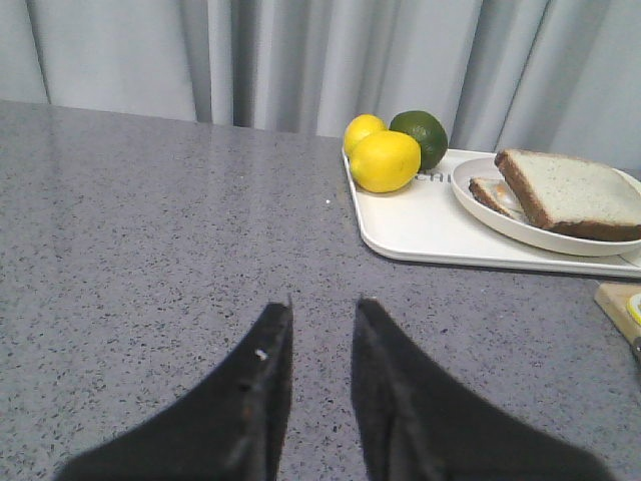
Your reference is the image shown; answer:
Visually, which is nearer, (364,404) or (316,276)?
(364,404)

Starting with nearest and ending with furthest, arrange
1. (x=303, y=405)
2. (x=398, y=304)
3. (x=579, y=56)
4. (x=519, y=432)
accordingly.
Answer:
(x=519, y=432)
(x=303, y=405)
(x=398, y=304)
(x=579, y=56)

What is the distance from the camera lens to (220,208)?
0.46m

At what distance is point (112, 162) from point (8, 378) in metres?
0.29

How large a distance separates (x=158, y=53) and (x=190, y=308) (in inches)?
16.07

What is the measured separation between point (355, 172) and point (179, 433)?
17.64 inches

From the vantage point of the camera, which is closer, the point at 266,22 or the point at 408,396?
the point at 408,396

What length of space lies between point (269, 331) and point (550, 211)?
394 mm

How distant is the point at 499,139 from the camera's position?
2.302ft

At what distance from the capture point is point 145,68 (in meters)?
0.63

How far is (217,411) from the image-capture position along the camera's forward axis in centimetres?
7.1

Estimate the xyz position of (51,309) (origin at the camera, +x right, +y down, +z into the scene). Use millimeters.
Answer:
(-172, 58, 316)

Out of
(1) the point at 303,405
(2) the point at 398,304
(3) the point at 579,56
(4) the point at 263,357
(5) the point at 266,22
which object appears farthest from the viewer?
(3) the point at 579,56

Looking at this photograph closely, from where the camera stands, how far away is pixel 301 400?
0.28 metres

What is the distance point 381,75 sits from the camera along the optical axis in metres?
0.69

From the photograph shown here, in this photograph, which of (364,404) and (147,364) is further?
(147,364)

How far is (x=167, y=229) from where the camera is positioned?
41.4cm

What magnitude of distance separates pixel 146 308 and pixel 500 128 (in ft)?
1.80

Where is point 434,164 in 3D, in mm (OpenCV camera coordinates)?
(133, -63, 578)

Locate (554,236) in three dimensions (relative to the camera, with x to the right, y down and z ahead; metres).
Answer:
(0.199, 0.016, 0.422)

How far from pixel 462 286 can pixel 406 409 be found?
1.101 feet

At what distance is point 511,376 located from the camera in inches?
12.17

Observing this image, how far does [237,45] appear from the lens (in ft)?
2.09
